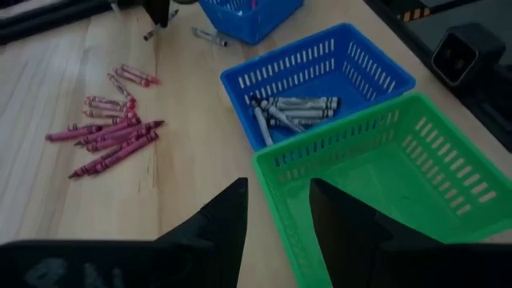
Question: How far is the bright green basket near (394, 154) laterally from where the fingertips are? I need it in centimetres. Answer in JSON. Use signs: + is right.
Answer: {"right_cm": 12.0}

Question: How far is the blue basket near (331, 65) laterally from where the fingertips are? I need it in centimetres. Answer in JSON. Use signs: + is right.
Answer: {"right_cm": 7.8}

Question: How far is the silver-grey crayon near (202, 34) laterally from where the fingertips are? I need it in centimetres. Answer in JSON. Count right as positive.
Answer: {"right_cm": -10.0}

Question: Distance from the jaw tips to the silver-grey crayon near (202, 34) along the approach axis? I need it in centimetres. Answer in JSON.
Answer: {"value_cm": 35.2}

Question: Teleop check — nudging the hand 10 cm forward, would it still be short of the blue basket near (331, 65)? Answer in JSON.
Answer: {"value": true}

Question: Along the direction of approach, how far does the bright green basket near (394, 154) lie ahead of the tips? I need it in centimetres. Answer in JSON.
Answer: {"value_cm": 13.3}

